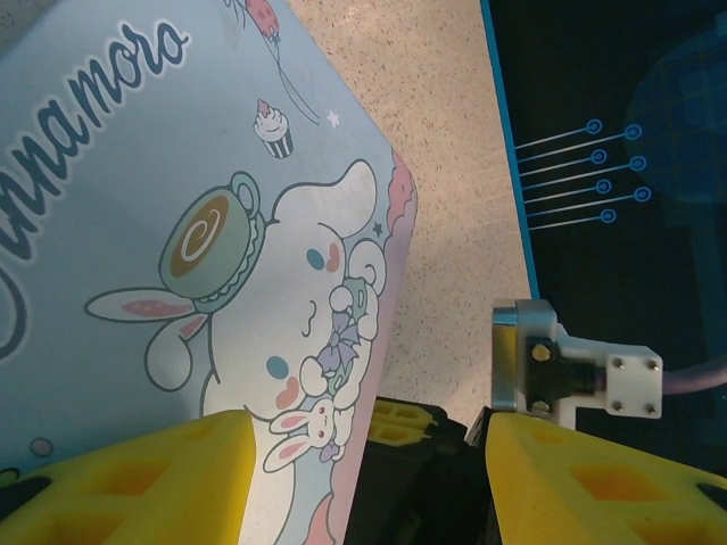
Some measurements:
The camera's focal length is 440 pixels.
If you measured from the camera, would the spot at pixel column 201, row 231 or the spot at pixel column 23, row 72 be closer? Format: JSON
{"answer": "spot at pixel column 23, row 72"}

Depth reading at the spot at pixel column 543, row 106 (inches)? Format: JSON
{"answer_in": 22.3}

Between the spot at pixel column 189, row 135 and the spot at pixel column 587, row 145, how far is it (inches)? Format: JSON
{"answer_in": 21.9}

